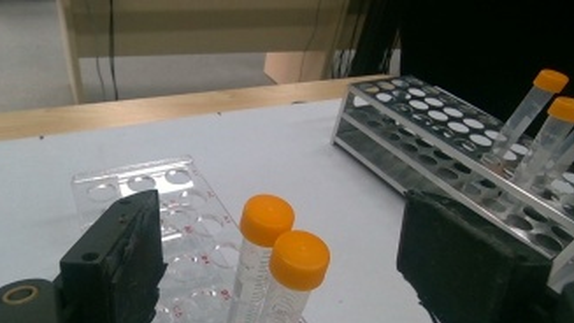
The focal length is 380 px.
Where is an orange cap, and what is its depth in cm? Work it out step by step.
Position in the image: (301, 257)
Opposite edges: (290, 288), (308, 233)
Apparent span = √((308 − 290)² + (288 − 233)²) = 58 px
Actual span ≈ 2.1 cm
Distance from the camera = focal length × actual span / apparent span = 380 × 2.1 / 58 = 13.8 cm
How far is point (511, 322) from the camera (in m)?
0.070
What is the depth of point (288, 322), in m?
0.155
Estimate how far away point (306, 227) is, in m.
0.328
